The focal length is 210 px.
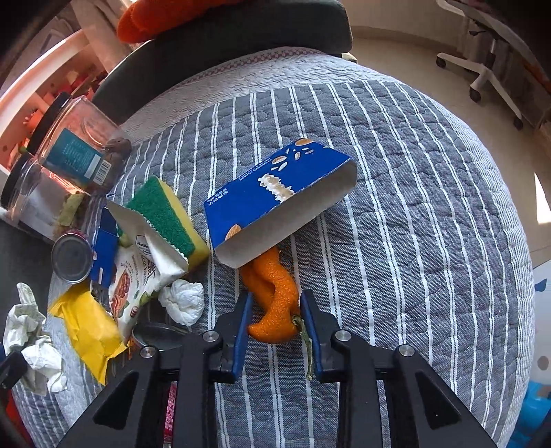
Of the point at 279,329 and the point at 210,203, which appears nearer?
the point at 279,329

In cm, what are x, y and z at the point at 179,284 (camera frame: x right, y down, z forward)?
(-6.8, 2.9, 13.6)

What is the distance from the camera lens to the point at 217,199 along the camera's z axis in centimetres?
13.9

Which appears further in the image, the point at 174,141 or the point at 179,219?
the point at 174,141

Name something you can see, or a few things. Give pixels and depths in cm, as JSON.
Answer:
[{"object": "orange peel", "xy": [276, 303], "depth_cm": 11.0}, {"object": "tissue wad", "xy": [183, 300], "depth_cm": 13.4}, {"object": "torn blue box", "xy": [279, 203], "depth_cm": 11.0}, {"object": "sponge", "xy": [169, 216], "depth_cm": 13.8}]

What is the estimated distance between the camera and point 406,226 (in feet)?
0.42

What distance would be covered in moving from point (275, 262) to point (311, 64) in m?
0.27

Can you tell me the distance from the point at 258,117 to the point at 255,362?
0.21 meters

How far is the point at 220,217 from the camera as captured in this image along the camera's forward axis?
0.12 metres

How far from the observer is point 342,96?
0.563 ft

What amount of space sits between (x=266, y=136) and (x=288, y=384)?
0.650ft

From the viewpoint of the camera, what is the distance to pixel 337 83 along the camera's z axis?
0.599 ft

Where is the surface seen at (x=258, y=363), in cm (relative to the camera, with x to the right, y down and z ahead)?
(-1.2, 8.0, 12.3)

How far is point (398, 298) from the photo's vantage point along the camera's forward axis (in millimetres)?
116

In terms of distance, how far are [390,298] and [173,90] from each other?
41.4 centimetres

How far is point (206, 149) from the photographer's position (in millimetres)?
189

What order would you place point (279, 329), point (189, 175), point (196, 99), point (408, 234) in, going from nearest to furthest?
point (279, 329) → point (408, 234) → point (189, 175) → point (196, 99)

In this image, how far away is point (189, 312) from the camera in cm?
13.5
